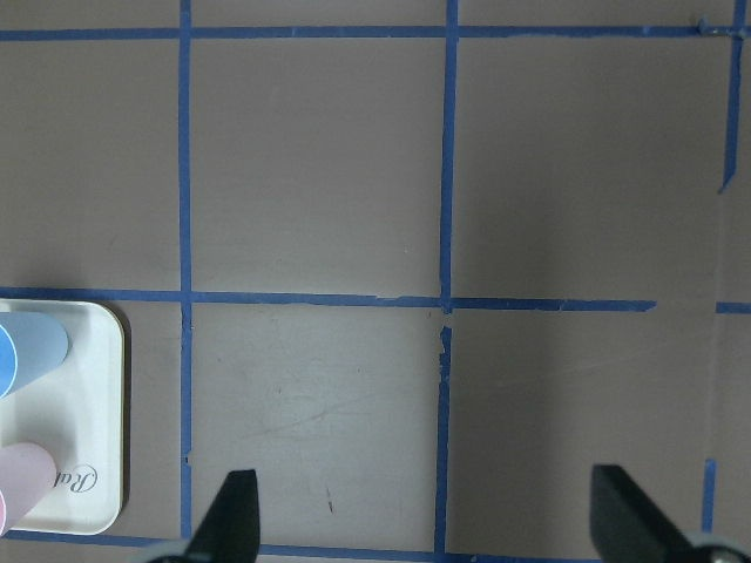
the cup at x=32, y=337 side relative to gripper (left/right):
left
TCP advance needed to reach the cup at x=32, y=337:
29.8 cm
